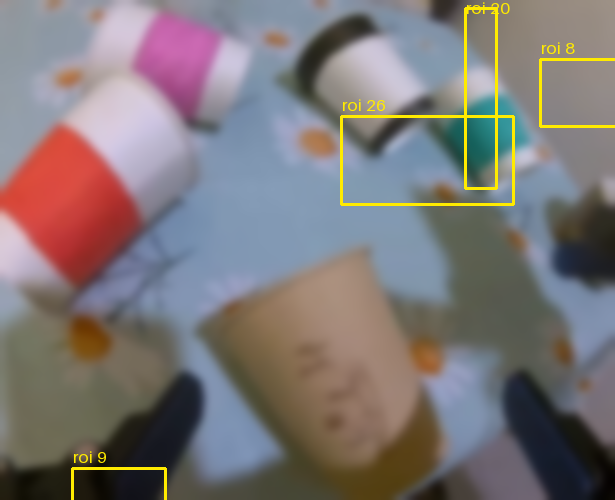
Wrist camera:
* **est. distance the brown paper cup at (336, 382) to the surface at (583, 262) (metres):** 0.13
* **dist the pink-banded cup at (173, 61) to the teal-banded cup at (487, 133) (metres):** 0.23
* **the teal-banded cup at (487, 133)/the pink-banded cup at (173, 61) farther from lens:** teal-banded cup
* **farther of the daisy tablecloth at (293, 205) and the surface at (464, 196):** surface at (464, 196)
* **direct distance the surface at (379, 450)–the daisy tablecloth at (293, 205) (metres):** 0.15
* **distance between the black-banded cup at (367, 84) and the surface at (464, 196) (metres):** 0.12
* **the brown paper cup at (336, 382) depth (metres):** 0.12
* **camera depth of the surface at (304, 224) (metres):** 0.22
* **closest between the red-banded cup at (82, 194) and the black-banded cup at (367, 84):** red-banded cup
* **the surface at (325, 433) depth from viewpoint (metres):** 0.12
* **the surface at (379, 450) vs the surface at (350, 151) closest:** surface at (379, 450)
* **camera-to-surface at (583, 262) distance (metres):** 0.14
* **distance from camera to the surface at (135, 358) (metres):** 0.15
